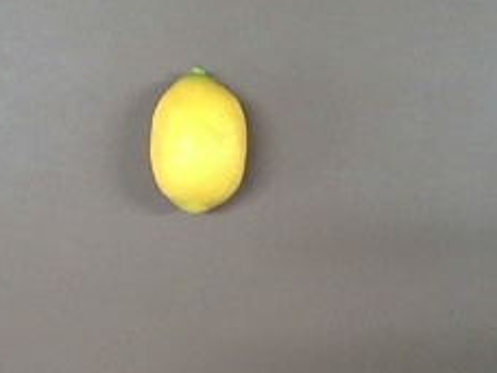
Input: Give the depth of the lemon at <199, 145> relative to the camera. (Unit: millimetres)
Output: The depth is 527 mm.
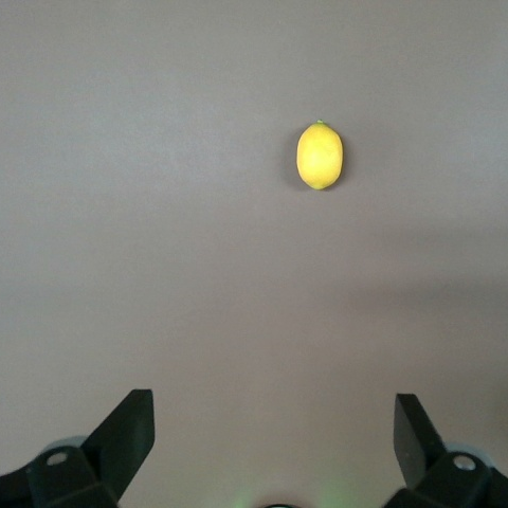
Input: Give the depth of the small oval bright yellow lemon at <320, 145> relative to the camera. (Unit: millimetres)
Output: The depth is 539 mm.
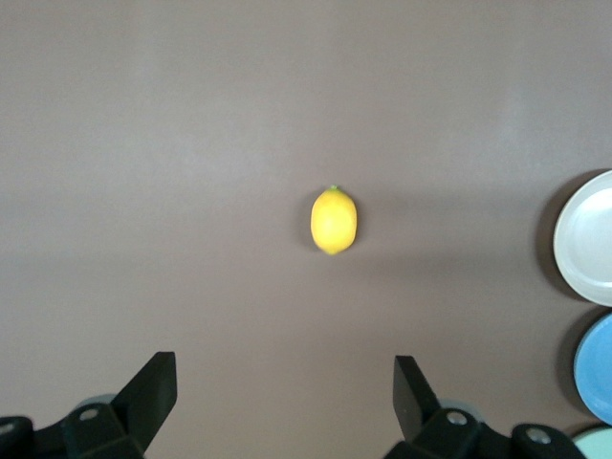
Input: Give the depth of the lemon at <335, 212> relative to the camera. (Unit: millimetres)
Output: The depth is 487 mm.
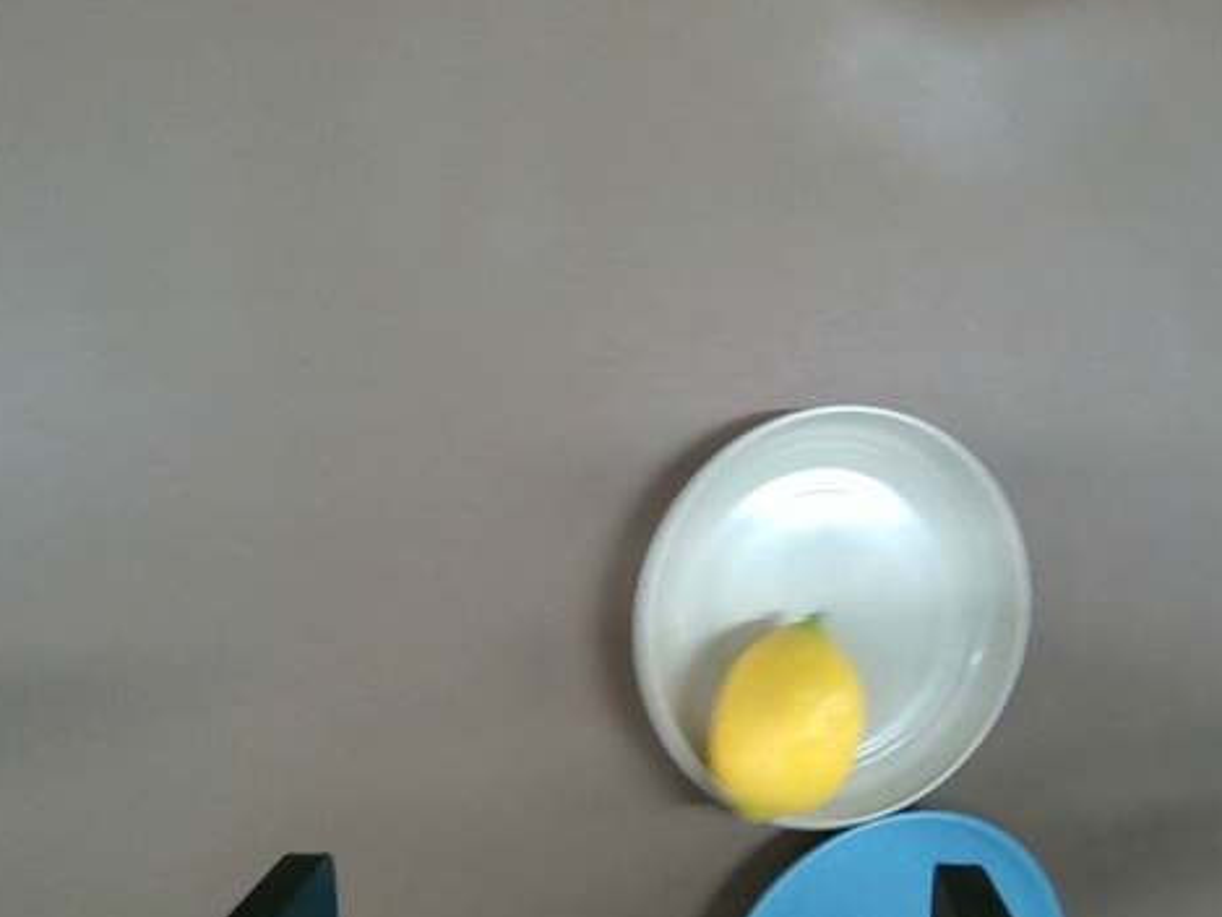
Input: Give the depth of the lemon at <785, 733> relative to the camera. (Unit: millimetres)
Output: The depth is 433 mm.
